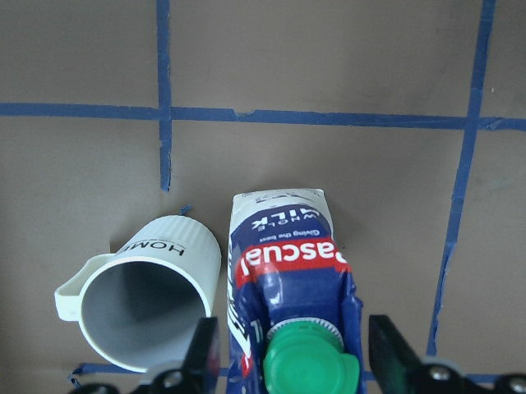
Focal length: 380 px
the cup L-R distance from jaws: 10.7 centimetres to the left
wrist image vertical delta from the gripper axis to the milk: 3.9 centimetres up
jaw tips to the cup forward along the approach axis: 16.8 centimetres
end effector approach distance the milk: 1.3 centimetres
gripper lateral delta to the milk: 0.3 centimetres to the left
